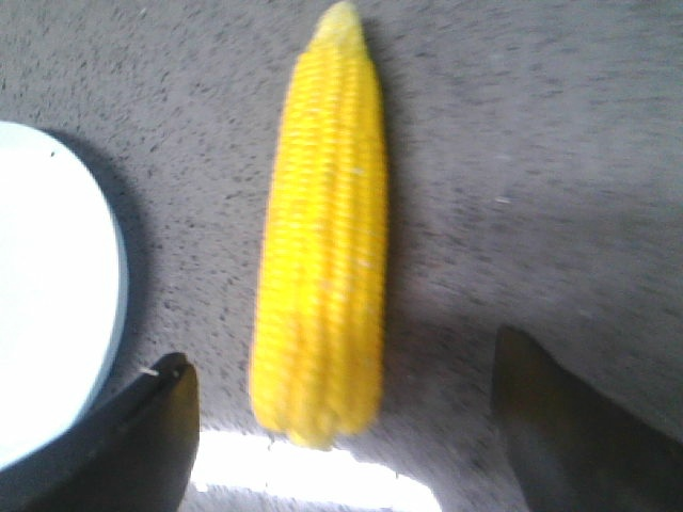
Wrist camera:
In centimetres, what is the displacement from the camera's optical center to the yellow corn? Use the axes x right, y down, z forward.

(-0.6, -0.5, 19.0)

